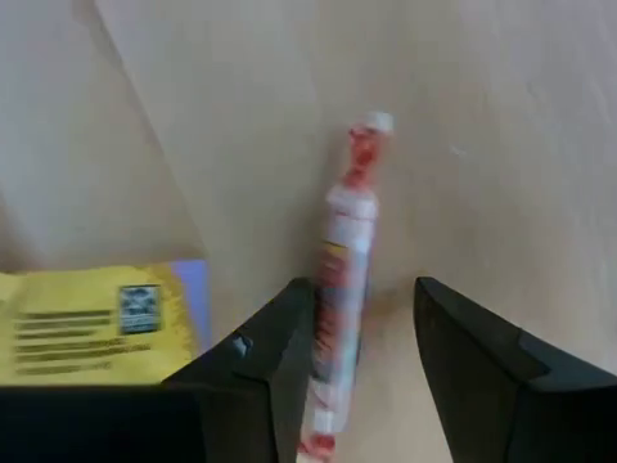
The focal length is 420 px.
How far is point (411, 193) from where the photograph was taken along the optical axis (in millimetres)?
106

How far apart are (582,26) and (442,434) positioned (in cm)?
11.3

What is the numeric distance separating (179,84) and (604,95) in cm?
10.6

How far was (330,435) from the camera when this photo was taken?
0.112m

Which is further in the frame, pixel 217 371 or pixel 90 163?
pixel 90 163

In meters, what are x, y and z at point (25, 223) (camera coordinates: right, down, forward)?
(-0.079, -0.002, 0.120)

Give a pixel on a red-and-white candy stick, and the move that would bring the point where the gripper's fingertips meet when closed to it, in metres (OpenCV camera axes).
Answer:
[342,257], offset (-0.009, -0.011, -0.006)

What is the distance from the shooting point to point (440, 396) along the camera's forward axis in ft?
0.298

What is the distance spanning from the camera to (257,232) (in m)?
0.113

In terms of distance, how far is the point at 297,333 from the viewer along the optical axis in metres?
0.077

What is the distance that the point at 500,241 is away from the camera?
4.16 inches

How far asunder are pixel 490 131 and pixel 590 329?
6.0 centimetres

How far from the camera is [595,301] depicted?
105mm

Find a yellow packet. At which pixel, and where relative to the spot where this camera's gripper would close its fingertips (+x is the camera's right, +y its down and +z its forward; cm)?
(71, 337), offset (-7.4, 0.8, -0.5)

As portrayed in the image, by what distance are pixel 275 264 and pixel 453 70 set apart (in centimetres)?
6.7

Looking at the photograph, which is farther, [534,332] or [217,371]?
[534,332]

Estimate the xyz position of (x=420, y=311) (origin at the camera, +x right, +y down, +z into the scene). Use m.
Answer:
(0.028, 0.020, 0.104)

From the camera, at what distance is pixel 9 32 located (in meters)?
0.111
